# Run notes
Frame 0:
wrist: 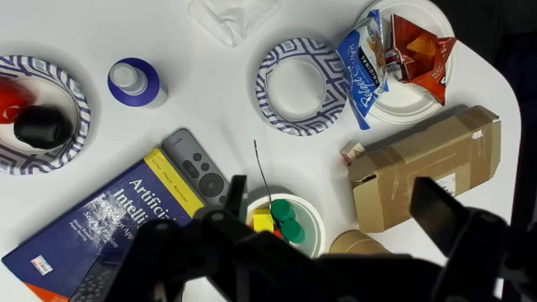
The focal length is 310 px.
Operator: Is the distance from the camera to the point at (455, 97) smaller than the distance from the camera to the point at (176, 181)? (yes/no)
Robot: no
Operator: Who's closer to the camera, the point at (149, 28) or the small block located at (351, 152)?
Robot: the point at (149, 28)
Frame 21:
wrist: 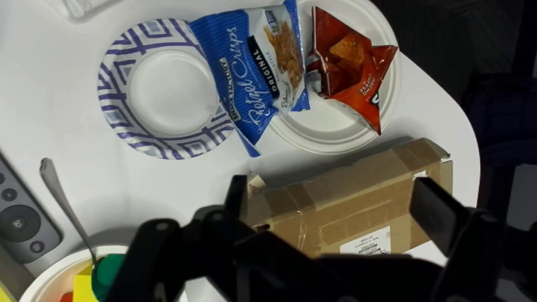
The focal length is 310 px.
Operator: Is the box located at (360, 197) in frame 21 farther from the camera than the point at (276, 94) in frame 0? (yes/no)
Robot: no
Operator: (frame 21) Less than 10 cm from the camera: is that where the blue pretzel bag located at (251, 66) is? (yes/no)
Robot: no
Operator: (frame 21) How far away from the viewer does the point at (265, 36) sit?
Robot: around 31.4 cm
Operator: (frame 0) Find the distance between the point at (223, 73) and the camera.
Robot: around 47.7 cm
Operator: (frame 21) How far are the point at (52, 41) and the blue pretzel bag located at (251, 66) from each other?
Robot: around 21.2 cm
